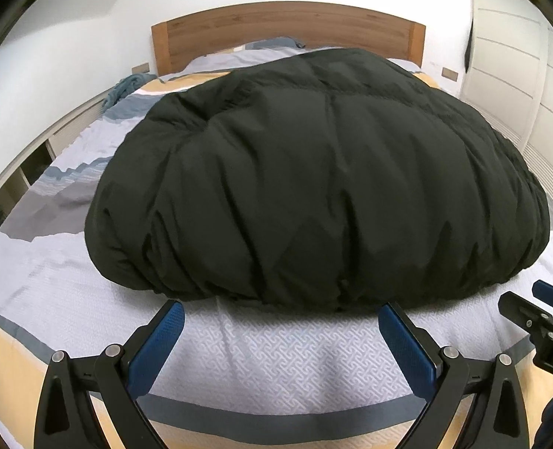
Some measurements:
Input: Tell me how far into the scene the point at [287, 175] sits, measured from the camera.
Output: 4.4 inches
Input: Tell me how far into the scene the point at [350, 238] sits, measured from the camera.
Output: 4.4 inches
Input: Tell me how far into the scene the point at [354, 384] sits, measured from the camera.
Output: 5.0 inches
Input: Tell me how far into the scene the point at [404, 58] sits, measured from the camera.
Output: 40.3 inches
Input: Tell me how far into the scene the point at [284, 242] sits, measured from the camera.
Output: 4.3 inches
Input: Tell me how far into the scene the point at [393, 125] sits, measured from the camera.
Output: 5.0 inches
